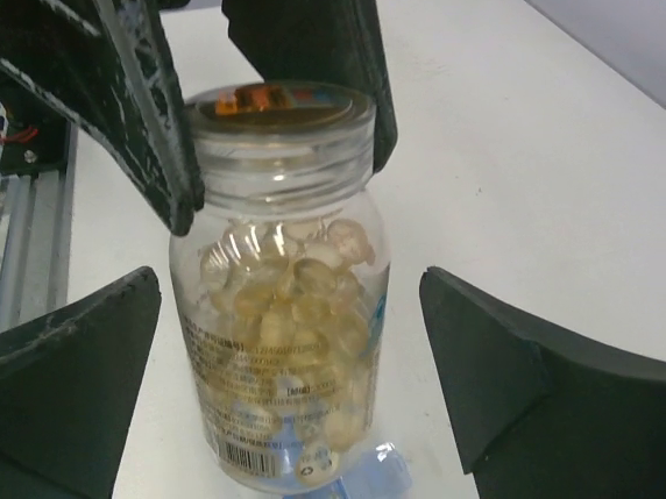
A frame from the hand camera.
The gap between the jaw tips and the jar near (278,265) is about 6.4 centimetres.
